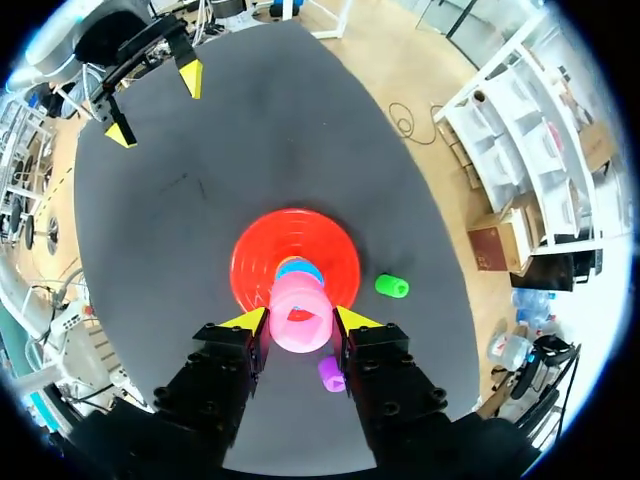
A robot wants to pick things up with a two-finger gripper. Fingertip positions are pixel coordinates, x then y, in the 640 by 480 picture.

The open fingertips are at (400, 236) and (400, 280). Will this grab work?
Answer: No

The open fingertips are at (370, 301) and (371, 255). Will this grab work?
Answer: No

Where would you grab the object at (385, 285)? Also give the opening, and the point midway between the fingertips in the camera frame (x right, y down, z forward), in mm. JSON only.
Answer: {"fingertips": [[382, 301], [394, 269]], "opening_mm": 47, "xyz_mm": [109, 70, 268]}

